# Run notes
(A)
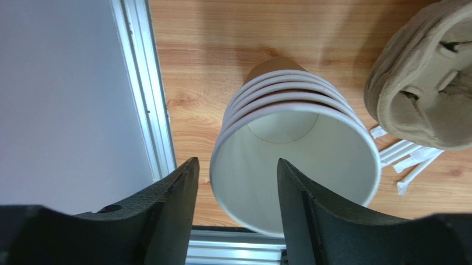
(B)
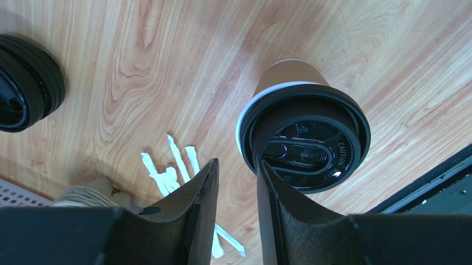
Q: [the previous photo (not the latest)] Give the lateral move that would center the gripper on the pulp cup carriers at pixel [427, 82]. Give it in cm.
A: 16.7 cm right
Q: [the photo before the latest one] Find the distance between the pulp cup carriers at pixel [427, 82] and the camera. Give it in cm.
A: 21.1 cm
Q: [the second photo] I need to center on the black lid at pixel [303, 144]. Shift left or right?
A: right
